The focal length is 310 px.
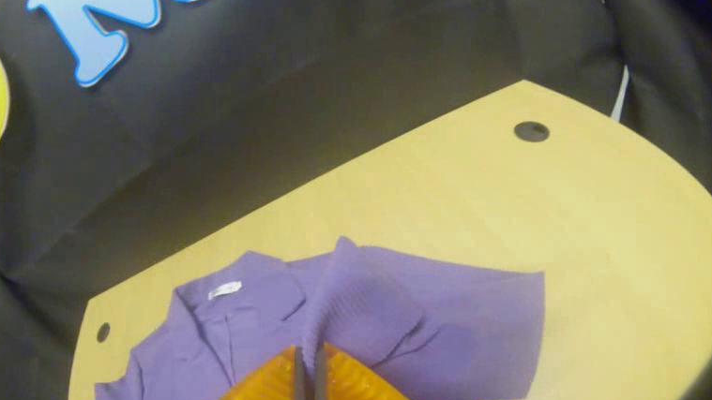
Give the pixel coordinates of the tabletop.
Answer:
(531, 131)

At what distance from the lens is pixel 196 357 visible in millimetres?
291

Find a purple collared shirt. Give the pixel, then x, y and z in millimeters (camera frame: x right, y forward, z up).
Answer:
[456, 332], at (88, 219, -121)

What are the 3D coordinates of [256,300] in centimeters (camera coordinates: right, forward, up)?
(-12.1, 33.9, -14.2)

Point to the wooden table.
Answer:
[550,210]

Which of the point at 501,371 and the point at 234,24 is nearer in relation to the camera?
the point at 501,371

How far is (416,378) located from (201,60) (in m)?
0.486

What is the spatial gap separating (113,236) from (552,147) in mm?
820

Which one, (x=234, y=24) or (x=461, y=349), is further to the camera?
(x=234, y=24)

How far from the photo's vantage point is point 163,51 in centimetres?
31.3

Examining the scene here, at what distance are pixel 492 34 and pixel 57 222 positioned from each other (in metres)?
1.016

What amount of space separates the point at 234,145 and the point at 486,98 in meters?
0.480

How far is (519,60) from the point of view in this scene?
0.507 m

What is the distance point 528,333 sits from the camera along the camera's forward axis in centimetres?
19.8

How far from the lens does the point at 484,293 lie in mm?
240

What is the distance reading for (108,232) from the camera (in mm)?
462

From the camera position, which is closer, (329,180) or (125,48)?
(125,48)

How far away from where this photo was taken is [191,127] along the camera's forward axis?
1.310 ft

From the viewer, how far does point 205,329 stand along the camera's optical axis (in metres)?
0.327

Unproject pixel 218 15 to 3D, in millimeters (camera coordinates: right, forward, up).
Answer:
(-173, 308, 296)
